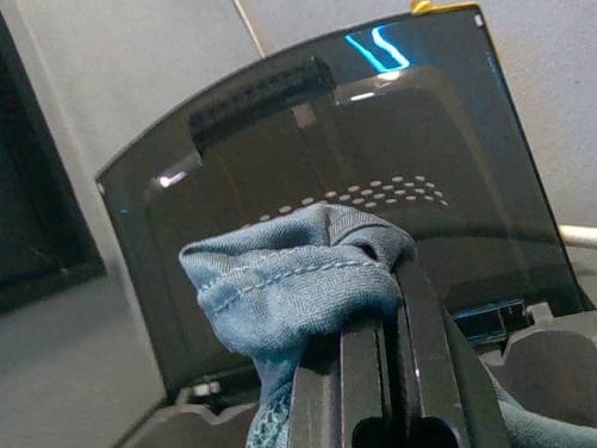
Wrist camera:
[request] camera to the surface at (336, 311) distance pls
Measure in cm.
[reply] about 8 cm
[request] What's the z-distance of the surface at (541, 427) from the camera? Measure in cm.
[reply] about 9 cm
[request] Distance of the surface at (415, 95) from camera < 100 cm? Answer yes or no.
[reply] yes
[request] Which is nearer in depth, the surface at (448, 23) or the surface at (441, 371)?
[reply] the surface at (441, 371)
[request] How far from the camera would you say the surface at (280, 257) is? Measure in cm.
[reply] about 9 cm
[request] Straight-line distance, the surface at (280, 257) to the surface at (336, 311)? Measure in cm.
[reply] about 2 cm
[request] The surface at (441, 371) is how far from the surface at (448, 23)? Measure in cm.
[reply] about 38 cm
